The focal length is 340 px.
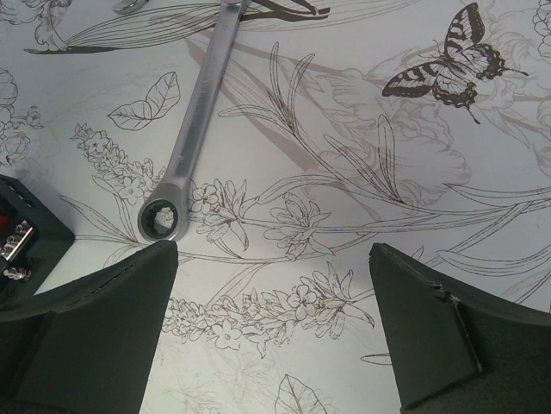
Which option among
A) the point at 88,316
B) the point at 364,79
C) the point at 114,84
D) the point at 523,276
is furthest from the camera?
the point at 114,84

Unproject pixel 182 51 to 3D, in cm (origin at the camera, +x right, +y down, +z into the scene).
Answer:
(-7.8, -12.9, 27.5)

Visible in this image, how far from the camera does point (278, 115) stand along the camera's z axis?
0.250m

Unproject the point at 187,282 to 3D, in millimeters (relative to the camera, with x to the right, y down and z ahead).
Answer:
(-65, 52, 240)

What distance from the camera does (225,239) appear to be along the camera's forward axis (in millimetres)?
240

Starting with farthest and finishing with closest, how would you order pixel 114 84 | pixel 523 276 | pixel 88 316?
pixel 114 84 > pixel 523 276 > pixel 88 316

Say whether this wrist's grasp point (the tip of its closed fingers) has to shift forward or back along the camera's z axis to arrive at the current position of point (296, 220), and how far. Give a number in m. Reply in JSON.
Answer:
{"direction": "forward", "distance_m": 0.085}

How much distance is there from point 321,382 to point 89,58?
318mm

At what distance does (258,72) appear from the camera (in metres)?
0.259

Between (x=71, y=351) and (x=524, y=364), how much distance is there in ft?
0.292

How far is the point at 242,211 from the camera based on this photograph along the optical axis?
24.2cm

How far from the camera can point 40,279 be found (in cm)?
25.8

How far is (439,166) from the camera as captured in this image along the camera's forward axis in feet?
0.729

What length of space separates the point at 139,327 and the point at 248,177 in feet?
0.499

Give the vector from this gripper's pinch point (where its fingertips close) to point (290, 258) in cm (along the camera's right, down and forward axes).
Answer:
(1.4, 1.5, 8.1)

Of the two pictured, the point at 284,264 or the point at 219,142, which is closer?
the point at 284,264

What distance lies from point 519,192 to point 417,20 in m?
0.140

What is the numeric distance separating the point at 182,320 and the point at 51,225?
123mm

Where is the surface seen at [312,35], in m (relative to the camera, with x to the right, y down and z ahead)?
(0.026, -0.131, 0.256)

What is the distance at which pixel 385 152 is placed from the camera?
0.756 ft

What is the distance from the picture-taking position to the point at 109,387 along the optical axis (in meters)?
0.088

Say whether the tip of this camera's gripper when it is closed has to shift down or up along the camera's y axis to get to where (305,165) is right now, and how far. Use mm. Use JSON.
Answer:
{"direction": "up", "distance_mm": 49}

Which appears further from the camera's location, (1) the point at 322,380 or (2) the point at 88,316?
(1) the point at 322,380

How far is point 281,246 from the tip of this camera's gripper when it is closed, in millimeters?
84

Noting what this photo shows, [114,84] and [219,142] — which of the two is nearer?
[219,142]

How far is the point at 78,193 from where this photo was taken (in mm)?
270

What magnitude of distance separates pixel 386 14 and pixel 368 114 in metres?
0.080
